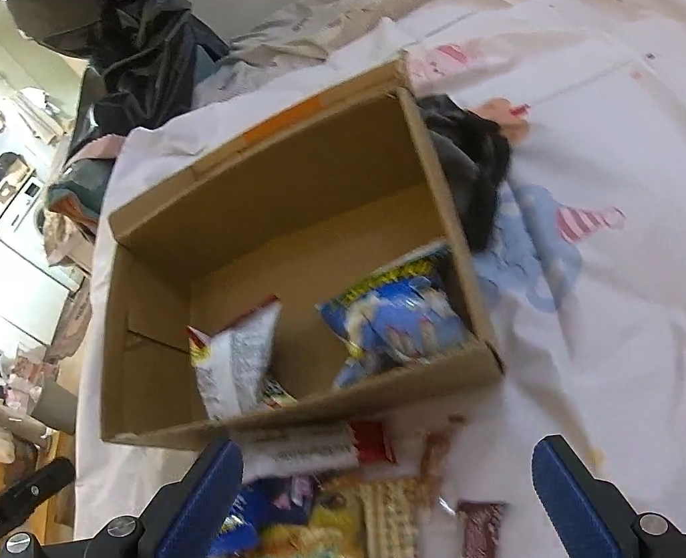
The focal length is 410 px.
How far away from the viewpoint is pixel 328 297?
1.062 ft

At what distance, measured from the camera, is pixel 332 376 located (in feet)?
0.933

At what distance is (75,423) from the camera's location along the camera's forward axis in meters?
1.393

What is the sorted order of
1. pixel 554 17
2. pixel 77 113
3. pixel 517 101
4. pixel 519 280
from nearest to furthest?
pixel 519 280
pixel 517 101
pixel 554 17
pixel 77 113

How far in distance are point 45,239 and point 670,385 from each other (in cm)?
115.6

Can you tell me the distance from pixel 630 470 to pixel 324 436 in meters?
0.176

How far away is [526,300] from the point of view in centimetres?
25.1

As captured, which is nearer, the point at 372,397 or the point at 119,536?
the point at 119,536

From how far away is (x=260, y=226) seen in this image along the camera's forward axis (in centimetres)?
35.3

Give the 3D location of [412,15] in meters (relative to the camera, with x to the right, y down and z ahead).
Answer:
(0.120, -0.528, 0.689)

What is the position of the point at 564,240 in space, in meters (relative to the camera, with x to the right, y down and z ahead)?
(0.150, -0.030, 0.253)

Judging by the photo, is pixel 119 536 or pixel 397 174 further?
pixel 397 174

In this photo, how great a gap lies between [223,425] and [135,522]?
0.146 meters

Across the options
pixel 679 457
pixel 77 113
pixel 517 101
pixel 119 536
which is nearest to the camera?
pixel 119 536

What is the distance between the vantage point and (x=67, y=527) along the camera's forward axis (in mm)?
1066

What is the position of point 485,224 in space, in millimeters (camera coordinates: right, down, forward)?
(105, -42, 294)

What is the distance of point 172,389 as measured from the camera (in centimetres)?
33.7

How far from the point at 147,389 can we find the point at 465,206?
0.296 meters

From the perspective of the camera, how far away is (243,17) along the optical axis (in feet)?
4.337

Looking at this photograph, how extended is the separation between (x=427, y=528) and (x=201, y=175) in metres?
0.448

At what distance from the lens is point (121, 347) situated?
0.993 ft

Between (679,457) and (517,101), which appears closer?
(679,457)

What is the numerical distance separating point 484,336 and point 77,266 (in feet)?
3.747
